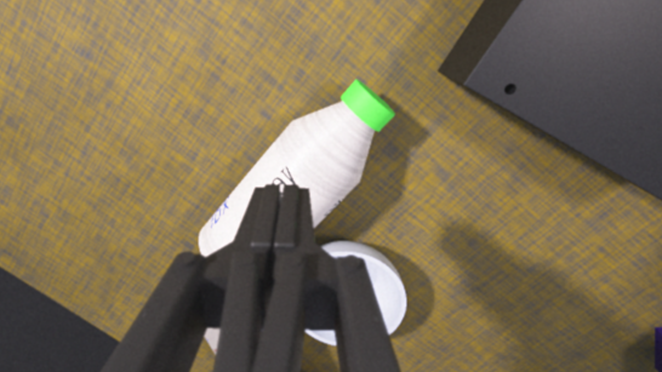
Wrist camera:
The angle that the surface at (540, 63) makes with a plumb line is 90 deg.
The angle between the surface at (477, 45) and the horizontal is 90 deg.
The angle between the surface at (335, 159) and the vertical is 62 deg.
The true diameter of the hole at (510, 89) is 5 mm.
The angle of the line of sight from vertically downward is 25 deg.
